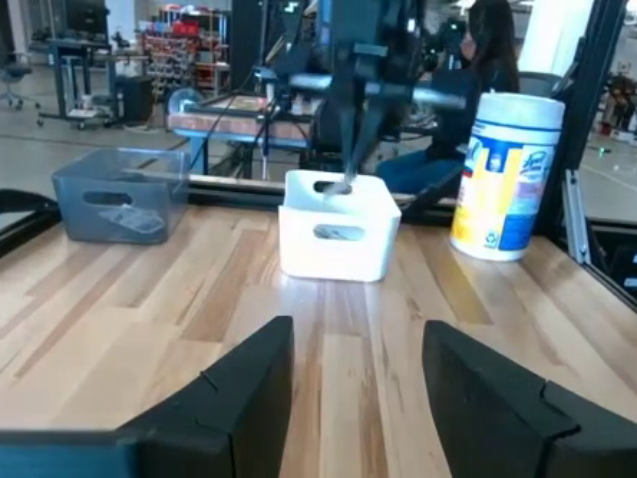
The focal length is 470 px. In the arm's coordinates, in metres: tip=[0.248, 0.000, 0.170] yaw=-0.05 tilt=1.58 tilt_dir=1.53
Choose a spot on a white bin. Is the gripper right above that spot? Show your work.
White bin: pixel (337, 227)
Spot straight below the gripper: below the picture
Error right in the picture ≈ 0.007 m
Error up in the picture ≈ 0.419 m
Picture right, in the arm's axes = (cos(yaw), sin(yaw)) = (cos(-0.05), sin(-0.05)) = (0.999, -0.050)
Picture up, in the arm's axes = (-sin(yaw), cos(yaw)) = (0.050, 0.999)
Move = error right × picture right + error up × picture up = 0.007 × (0.999, -0.050) + 0.419 × (0.050, 0.999) = (0.028, 0.418) m
Goal = tip + move = (0.248, 0.000) + (0.028, 0.418) = (0.276, 0.418) m
Distance to move = √(0.028² + 0.418²) = 0.419 m
Lined up (within 0.02 m)? 0.419 ≥ 0.02, so no
